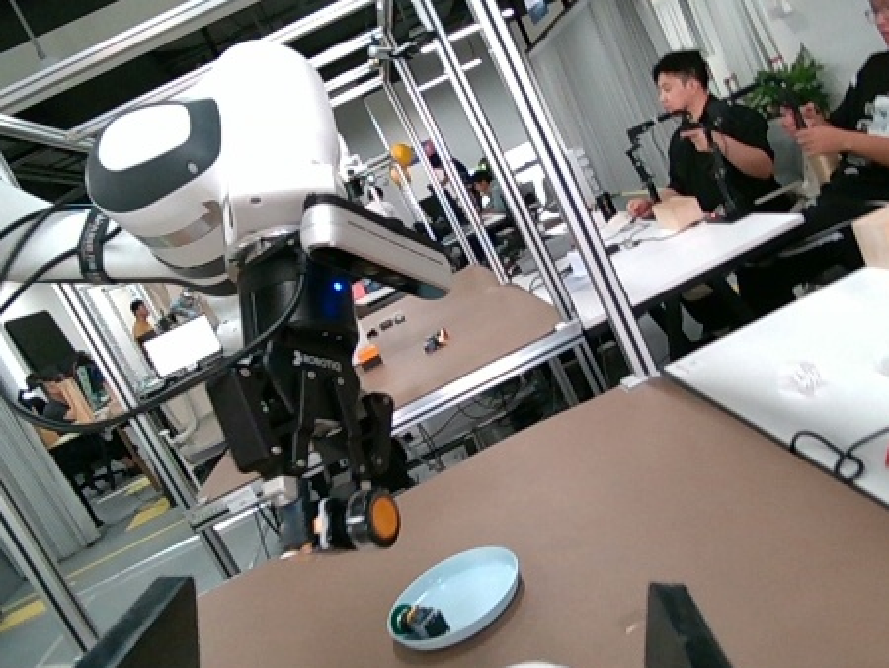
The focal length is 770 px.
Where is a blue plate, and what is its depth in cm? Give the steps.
Location: (453, 597)
Endpoints: (389, 634), (518, 569)
Size in pixels = √((518 − 389)² + (634 − 569)²) = 144 px
Physical size ≈ 18.0 cm
Distance from the camera = focal length × physical size ÷ size in pixels = 770 × 18.0 ÷ 144 = 96.2 cm
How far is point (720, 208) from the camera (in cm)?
261.2
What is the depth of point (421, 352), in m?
2.643
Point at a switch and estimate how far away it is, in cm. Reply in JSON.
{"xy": [366, 518], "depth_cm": 49.7}
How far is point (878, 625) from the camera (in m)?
0.650
